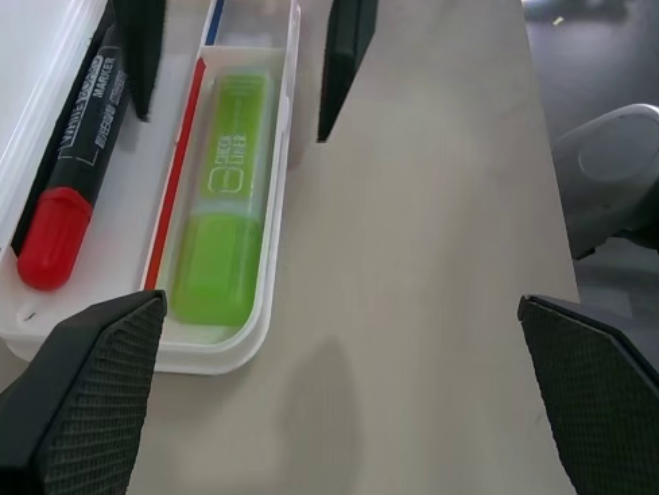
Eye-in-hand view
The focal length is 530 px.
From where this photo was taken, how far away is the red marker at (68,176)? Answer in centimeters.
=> 17.7 centimetres
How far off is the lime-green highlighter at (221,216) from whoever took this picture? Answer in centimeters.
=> 17.4 centimetres
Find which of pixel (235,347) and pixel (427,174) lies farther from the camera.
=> pixel (427,174)
